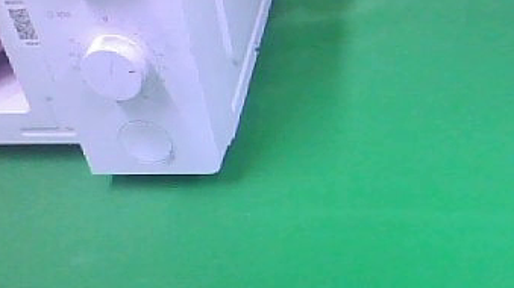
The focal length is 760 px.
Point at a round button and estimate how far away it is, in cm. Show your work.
Position in the image: (114, 62)
Opposite edges: (101, 94), (128, 40)
Span in pixels = √((128 - 101)² + (94 - 40)²) = 60 px
Real span ≈ 3.8 cm
Distance = focal length × real span / span in pixels = 760 × 3.8 / 60 = 48.1 cm
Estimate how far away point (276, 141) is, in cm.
58.0
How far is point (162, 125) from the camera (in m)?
0.508
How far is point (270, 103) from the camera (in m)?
0.615
